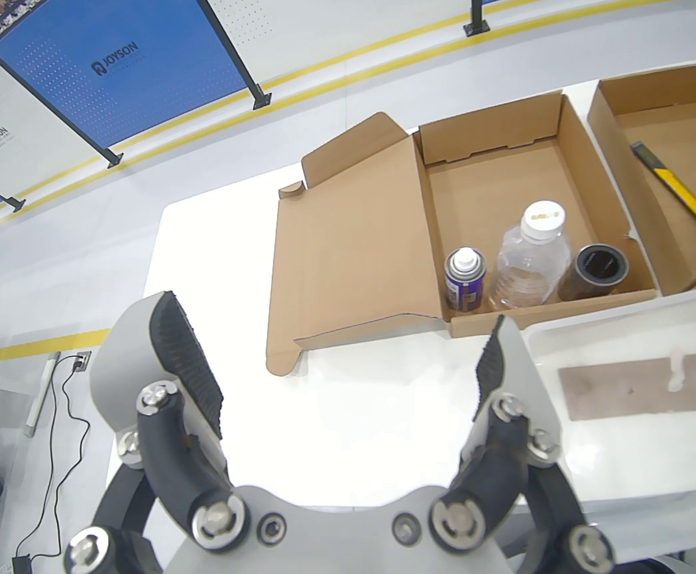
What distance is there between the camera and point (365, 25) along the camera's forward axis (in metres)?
2.02

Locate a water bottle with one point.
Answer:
(527, 254)

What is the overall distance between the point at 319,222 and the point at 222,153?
2.02m

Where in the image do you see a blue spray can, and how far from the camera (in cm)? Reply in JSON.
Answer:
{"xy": [465, 282], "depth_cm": 35.0}

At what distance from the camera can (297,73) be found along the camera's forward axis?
7.468ft

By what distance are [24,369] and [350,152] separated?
2.52 metres

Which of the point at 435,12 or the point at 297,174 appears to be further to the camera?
the point at 435,12

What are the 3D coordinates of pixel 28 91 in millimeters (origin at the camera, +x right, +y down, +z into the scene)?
(-2334, -1440, 2172)

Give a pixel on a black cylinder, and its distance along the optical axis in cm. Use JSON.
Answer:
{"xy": [600, 271], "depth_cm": 33.7}

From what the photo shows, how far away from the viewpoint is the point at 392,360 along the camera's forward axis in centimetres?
42.5

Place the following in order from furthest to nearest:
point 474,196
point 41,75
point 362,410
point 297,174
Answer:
point 41,75 → point 297,174 → point 474,196 → point 362,410

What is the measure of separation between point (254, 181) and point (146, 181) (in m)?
2.20

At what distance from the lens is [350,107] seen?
6.620ft

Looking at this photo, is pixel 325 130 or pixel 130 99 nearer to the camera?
pixel 325 130

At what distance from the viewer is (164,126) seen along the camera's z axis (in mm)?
2555

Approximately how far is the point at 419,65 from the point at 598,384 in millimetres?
2227

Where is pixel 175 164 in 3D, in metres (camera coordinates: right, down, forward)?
(-1.258, -0.891, 2.330)

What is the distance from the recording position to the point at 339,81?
2.16 meters

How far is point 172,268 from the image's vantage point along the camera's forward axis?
641mm

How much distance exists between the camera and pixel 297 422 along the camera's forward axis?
42.9 cm
